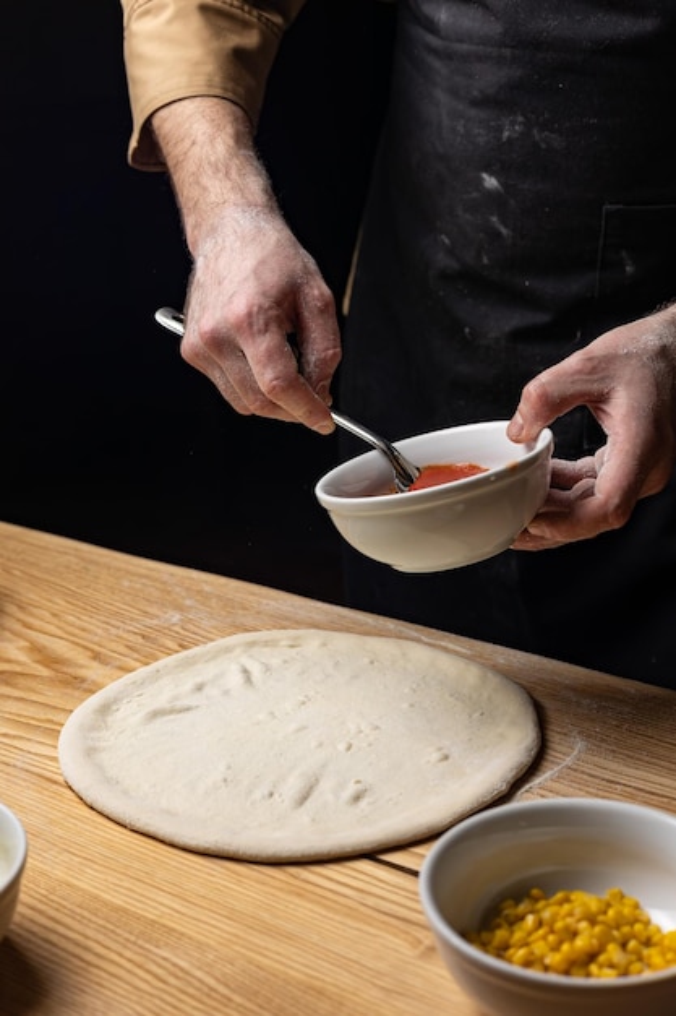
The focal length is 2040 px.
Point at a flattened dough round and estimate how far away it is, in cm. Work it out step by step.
Position in the image: (299, 744)
Edges: (59, 753), (539, 734)
Size in the image = sqrt((539 - 59)^2 + (753 - 734)^2) = 480 px
Actual size: about 28.1 cm
Depth = focal length * actual size / size in the image = 2040 * 28.1 / 480 = 119.4 cm
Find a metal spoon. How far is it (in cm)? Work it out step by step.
Position in the image: (338, 417)
Edges: (156, 310), (419, 473)
Size in the image = sqrt((419 - 156)^2 + (473 - 310)^2) = 309 px
Actual size: about 18.7 cm
Depth = focal length * actual size / size in the image = 2040 * 18.7 / 309 = 123.5 cm
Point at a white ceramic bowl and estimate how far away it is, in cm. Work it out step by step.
Position in the image: (444, 505)
Edges: (333, 521), (548, 476)
Size in the image = sqrt((548 - 333)^2 + (521 - 476)^2) = 220 px
Actual size: about 12.6 cm
Depth = focal length * actual size / size in the image = 2040 * 12.6 / 220 = 116.8 cm
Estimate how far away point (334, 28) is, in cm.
179.6
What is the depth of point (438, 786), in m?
1.15
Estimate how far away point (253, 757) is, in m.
1.18
